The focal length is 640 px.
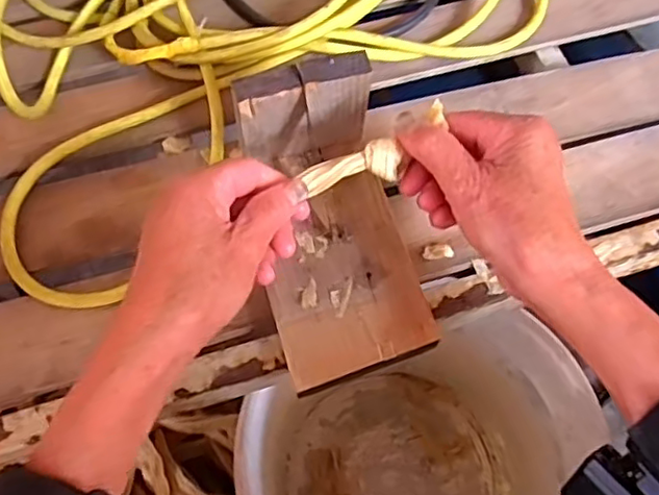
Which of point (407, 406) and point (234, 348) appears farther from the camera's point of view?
point (407, 406)

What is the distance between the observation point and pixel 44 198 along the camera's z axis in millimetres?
407

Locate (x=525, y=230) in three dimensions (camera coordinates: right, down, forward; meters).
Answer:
(0.086, -0.008, 0.282)

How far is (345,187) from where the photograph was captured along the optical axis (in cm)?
39.6

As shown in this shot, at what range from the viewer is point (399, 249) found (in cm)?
38.0

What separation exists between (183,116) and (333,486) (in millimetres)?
416

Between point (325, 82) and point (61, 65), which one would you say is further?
point (61, 65)

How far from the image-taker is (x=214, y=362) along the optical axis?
370 millimetres

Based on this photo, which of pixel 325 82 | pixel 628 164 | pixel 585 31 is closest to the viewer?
pixel 325 82

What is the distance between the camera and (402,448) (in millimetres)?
689

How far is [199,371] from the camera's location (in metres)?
0.368

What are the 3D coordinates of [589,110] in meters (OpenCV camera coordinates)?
(0.183, -0.096, 0.446)

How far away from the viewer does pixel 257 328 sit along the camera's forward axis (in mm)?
382

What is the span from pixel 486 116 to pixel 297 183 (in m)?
0.101

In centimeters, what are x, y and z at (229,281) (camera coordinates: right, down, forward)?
(-4.3, 1.4, 27.7)

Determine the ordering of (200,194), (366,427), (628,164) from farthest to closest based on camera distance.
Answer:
(366,427) > (628,164) > (200,194)

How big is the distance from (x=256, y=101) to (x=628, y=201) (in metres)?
0.249

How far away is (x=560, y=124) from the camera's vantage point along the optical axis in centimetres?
44.6

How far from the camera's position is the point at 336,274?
0.372 metres

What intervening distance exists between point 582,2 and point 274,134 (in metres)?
0.289

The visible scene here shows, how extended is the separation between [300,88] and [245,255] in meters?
0.108

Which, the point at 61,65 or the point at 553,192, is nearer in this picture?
the point at 553,192

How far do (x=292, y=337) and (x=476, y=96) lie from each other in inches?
8.62
